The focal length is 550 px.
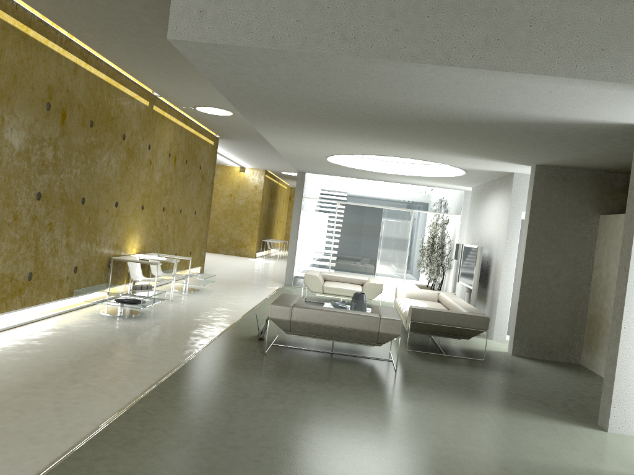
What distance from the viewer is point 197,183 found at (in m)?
12.0

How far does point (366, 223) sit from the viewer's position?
1281cm

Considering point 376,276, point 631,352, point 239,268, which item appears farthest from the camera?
point 239,268

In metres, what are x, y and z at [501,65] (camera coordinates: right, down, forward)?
(1.27, -1.19, 3.78)

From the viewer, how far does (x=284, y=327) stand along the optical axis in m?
6.19

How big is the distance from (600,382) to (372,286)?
169 inches

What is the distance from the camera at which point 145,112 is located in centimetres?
875

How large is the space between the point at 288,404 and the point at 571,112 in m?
3.42

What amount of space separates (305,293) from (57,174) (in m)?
6.41

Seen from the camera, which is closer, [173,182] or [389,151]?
[389,151]

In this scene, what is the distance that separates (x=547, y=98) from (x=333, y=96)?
1.84 m

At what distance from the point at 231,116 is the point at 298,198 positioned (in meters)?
3.31

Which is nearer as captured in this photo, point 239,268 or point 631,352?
point 631,352

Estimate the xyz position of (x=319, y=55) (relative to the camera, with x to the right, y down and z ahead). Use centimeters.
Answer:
(2, -130, 390)

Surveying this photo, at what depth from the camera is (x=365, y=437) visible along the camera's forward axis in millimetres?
4004

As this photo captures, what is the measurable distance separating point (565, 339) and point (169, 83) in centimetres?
675

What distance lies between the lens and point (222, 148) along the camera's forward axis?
1515cm

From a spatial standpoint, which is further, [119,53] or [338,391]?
[119,53]

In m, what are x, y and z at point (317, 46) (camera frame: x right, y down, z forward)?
(0.00, -1.35, 3.87)

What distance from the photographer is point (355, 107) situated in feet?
17.8

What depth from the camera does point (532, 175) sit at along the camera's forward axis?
7791 mm

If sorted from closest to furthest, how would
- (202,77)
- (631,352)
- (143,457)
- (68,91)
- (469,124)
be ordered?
1. (143,457)
2. (631,352)
3. (469,124)
4. (68,91)
5. (202,77)

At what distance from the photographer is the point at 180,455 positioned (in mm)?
3356
